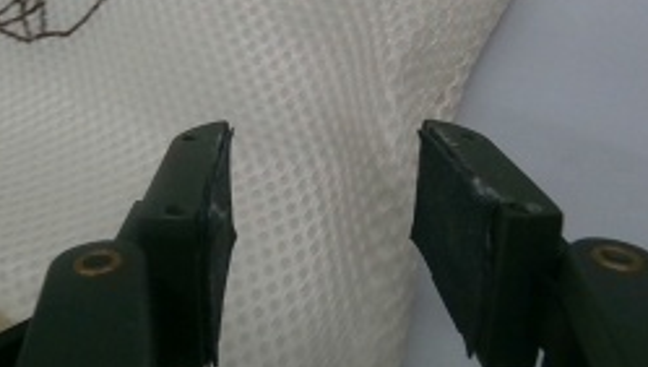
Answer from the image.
**Question:** distance from camera to the spot at (292, 147), in centimetres? Answer in a sentence.
**Answer:** Its depth is about 13.6 centimeters.

**Question:** So how far away from us is the spot at (308, 95) in this picture, in centimetres? Tell me briefly.
**Answer:** About 14.1 centimeters.

**Question:** What is the depth value of the spot at (55, 305), in centimetres? Tell me briefly.
**Answer:** Depth: 6.2 centimeters.

**Question:** What's the camera depth reading for the spot at (464, 212), in centimetres? Tell me briefly.
**Answer:** 8.5 centimeters or so.

**Question:** Which would the camera see as farther away: the spot at (607, 29) or the spot at (498, 290)? Answer in a sentence.
**Answer:** That would be the spot at (607, 29).

**Question:** 10 centimeters: is the spot at (180, 339) farther than that from the camera?
**Answer:** no

**Question:** how far apart the spot at (464, 212) and the spot at (498, 290)
Answer in centimetres. Tell me briefly.
**Answer:** approx 1.3 centimeters

